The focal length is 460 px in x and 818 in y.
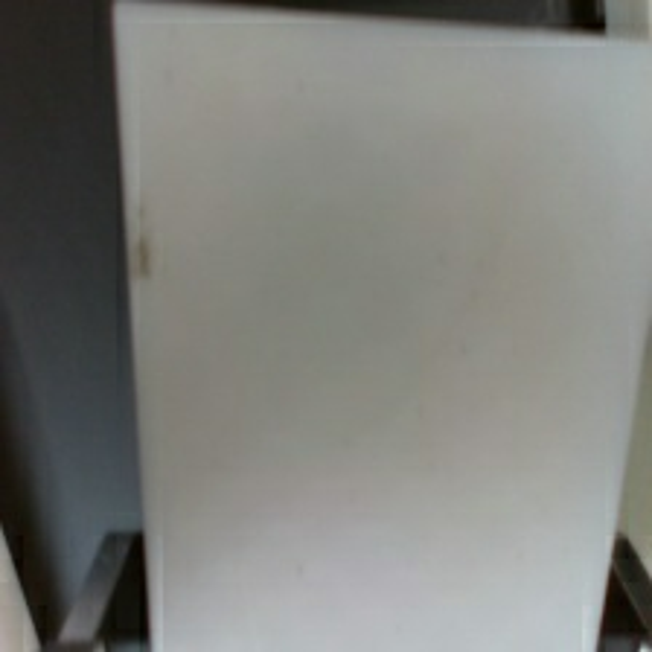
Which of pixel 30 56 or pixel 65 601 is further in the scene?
pixel 65 601

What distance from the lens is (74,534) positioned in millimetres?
256

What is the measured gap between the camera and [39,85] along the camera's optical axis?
21.8 centimetres

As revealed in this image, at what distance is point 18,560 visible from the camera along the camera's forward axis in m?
0.253

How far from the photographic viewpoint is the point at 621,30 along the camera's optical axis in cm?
22.6

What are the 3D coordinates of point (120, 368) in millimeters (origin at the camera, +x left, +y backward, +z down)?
(111, -245, 14)

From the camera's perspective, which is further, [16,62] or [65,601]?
[65,601]

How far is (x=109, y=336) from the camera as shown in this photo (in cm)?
24.1

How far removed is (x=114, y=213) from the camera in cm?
23.1

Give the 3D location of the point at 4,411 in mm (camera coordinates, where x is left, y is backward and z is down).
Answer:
(170, -240, 27)

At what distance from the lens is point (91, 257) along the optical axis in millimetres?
234

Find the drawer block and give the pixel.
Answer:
[379,321]

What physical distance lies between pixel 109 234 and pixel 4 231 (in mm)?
50

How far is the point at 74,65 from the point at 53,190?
0.118ft

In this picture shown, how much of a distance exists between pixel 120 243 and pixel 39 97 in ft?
0.170

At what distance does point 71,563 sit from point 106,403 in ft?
0.192

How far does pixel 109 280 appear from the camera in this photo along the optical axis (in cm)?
23.7
